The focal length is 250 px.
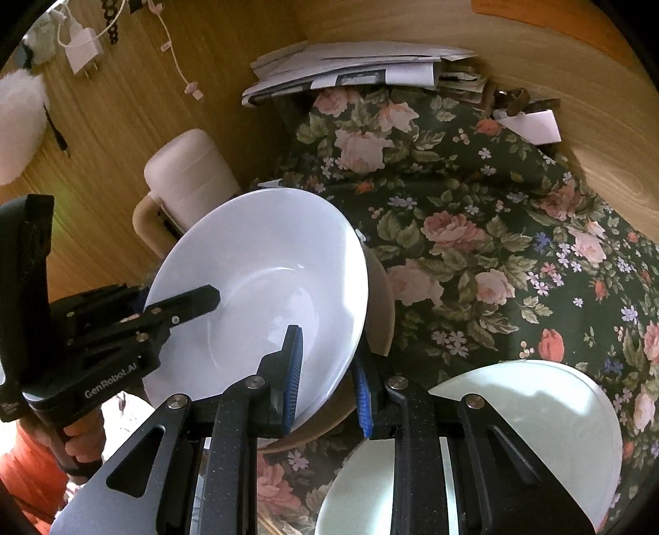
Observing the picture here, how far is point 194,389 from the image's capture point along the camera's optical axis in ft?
0.444

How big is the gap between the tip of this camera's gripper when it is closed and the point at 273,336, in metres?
0.041

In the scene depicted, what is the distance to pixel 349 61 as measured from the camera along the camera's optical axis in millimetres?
171

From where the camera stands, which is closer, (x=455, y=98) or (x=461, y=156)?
(x=455, y=98)

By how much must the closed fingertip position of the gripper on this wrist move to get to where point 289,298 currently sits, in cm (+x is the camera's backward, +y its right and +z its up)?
(-3.2, -2.2, 2.0)

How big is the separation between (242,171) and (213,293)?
0.665ft

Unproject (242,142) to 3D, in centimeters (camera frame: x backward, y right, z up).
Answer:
(-28.6, -10.4, 16.9)

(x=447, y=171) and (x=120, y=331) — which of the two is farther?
(x=447, y=171)

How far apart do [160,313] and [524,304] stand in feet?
0.821

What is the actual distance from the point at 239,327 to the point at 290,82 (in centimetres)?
22.6

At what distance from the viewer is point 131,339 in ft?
0.315

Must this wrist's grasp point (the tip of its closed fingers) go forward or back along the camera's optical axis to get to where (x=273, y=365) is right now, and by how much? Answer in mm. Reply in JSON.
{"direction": "back", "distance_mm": 40}

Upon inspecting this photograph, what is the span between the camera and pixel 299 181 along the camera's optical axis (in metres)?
0.300

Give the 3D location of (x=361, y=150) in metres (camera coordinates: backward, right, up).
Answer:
(-0.230, 0.038, 0.122)

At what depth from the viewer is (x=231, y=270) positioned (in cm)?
17.6

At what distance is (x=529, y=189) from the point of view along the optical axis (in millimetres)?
182

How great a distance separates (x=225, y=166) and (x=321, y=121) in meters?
0.109

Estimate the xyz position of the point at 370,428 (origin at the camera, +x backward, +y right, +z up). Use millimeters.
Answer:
(-65, 14, -47)

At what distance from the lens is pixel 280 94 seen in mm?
205

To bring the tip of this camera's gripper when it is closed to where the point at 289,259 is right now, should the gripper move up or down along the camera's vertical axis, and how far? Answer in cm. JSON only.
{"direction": "up", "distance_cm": 4.5}

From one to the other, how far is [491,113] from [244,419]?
30.4 centimetres

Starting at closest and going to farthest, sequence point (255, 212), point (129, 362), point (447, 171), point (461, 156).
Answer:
point (129, 362)
point (255, 212)
point (461, 156)
point (447, 171)

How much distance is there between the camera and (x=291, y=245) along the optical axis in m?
0.160

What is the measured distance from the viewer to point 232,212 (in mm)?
157

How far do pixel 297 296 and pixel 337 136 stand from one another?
17.0 centimetres

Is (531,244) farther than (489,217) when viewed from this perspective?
No

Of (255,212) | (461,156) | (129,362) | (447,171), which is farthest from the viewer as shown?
(447,171)
